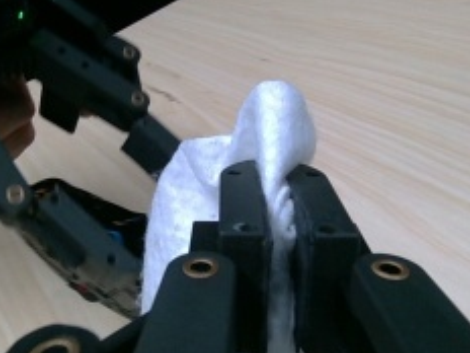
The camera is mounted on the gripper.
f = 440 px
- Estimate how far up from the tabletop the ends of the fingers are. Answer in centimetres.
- 9.9 cm
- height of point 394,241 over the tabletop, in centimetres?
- 0.0 cm
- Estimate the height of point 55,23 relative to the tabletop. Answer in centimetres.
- 12.6 cm
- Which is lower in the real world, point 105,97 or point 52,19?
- point 105,97
